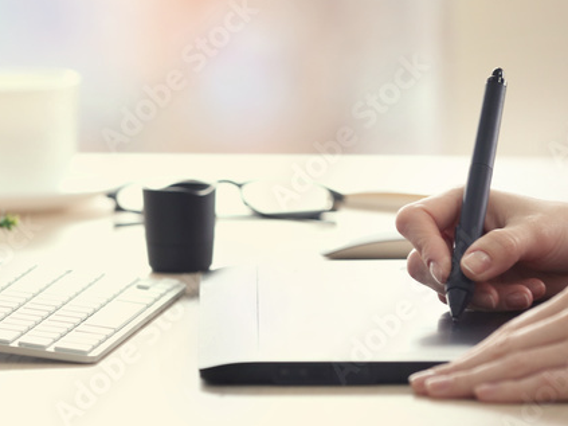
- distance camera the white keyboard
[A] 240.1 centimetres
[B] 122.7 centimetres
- B
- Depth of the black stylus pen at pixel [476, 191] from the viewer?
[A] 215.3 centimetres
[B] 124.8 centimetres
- B
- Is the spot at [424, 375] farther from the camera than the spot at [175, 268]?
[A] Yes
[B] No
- B
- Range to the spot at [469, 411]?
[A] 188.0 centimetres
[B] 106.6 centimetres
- B
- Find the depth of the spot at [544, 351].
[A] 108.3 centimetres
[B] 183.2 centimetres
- A
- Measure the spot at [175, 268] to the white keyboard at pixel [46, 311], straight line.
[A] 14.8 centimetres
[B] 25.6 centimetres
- A
